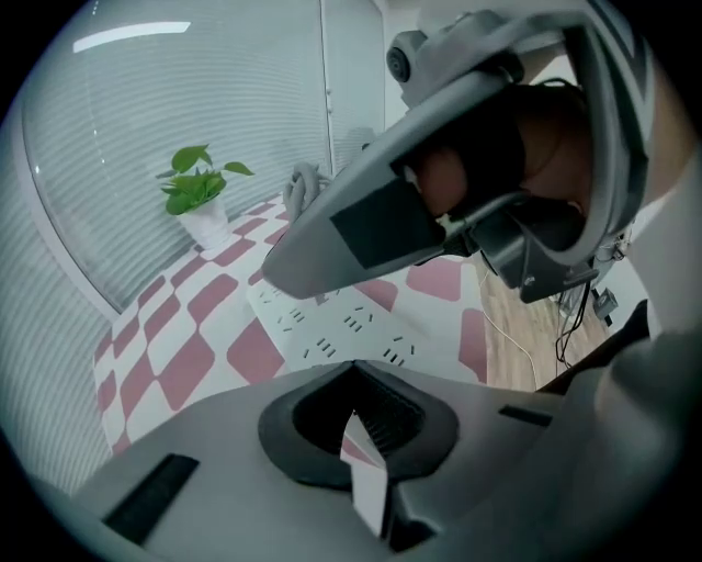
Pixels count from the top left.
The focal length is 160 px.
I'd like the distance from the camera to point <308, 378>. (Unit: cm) It's about 6.5 centimetres away.
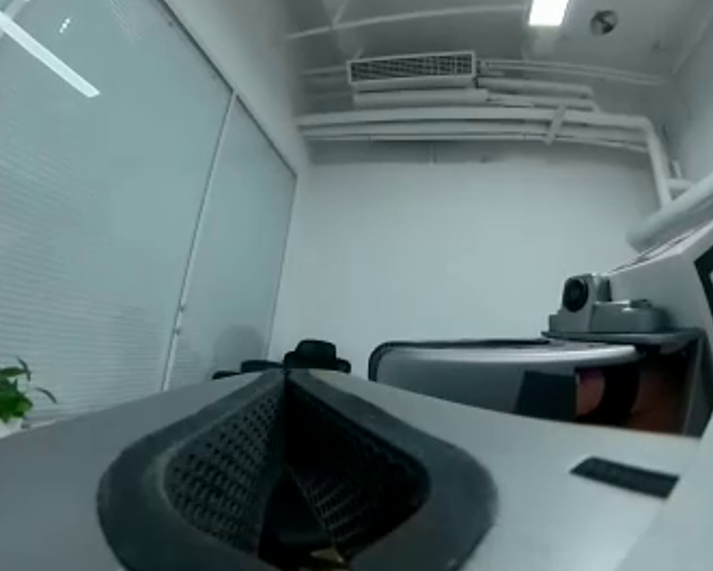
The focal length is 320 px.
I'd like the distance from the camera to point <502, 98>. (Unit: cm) It's about 215.0 centimetres away.
